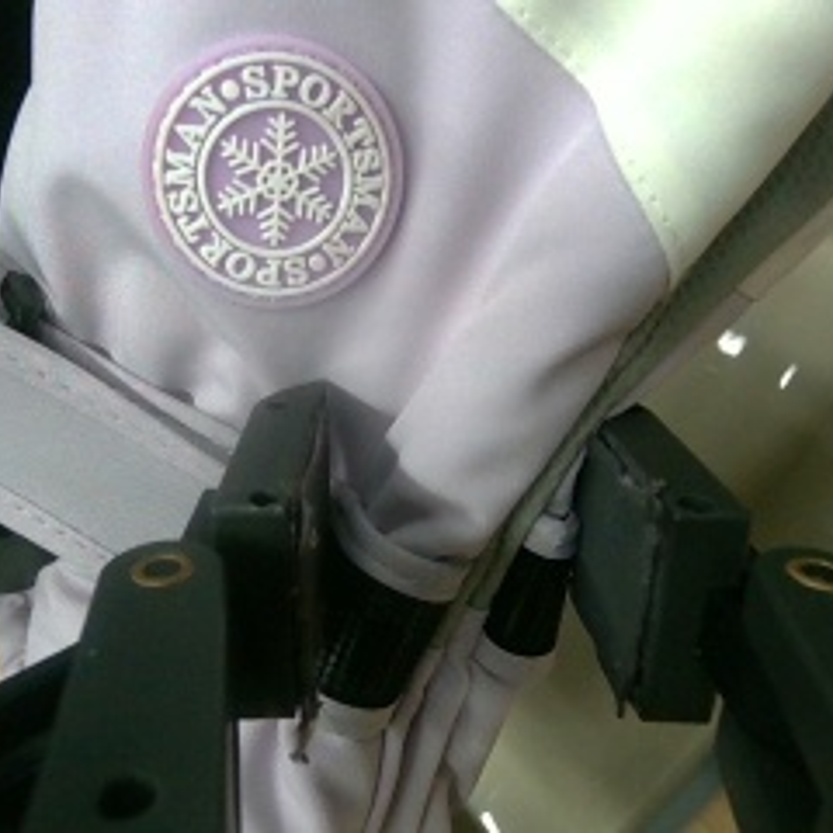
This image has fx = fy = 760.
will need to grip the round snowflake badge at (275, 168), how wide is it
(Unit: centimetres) 2.8 cm
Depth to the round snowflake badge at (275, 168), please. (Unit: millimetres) 84 mm
